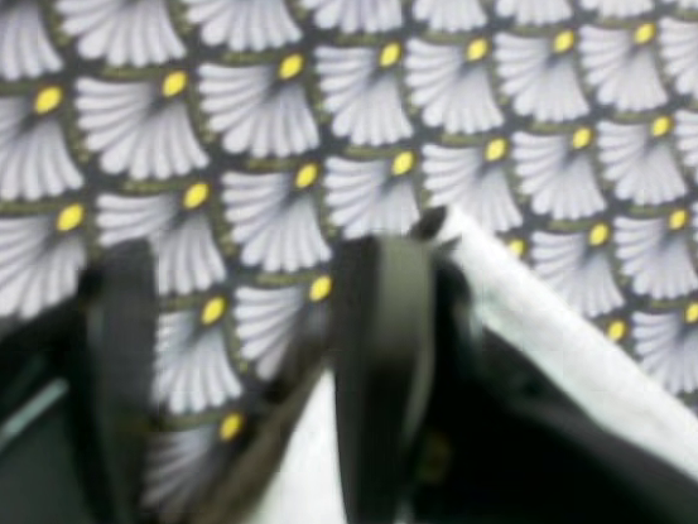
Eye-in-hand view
The distance between the lens and the point at (208, 390) is fifteen centimetres.
The distance from the camera to the point at (292, 433) is sixteen centimetres.
The depth of the point at (313, 462) is sixteen centimetres.
Out of the point at (621, 461) and the point at (304, 359), the one further from the camera is the point at (304, 359).
